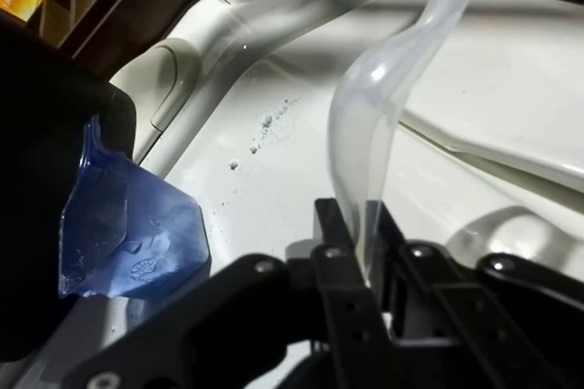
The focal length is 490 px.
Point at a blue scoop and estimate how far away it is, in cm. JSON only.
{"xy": [167, 237], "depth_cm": 28.7}
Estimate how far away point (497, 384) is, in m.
0.076
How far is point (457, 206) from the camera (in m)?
0.205
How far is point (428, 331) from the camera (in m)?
0.107
